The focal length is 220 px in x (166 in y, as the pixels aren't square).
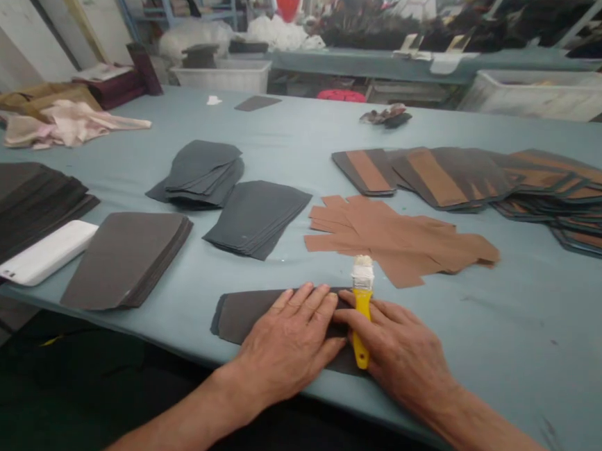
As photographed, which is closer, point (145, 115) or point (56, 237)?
point (56, 237)

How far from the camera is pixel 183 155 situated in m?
0.473

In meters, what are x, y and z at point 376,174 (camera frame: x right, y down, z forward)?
(0.172, -0.159, 0.574)

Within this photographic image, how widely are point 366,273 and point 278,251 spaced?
14.6cm

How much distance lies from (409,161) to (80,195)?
0.737m

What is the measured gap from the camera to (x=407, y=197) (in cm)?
53.2

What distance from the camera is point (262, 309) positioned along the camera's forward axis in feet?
0.973

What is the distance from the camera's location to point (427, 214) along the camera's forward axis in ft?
1.641

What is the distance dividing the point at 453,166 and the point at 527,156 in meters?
0.207

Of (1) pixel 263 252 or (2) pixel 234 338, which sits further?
(1) pixel 263 252

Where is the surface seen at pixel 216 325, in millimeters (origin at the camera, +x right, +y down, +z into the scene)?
(-112, 178, 270)

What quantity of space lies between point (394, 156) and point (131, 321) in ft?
2.340

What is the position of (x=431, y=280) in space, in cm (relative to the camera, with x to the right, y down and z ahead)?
(19.8, 11.4, 37.7)

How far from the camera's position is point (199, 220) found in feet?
1.355

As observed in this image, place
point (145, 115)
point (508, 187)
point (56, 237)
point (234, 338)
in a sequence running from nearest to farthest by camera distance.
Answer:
point (234, 338) → point (56, 237) → point (508, 187) → point (145, 115)

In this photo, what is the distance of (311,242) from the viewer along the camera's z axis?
40.1 centimetres

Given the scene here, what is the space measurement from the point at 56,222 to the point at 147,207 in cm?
16.0

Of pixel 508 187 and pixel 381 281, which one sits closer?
pixel 381 281

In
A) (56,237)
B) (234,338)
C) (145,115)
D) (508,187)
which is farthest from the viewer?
(145,115)

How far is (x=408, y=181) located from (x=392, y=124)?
0.425 metres

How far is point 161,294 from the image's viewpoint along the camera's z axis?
28.9 centimetres

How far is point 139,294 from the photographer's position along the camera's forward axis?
10.56 inches

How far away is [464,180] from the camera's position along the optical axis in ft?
1.814
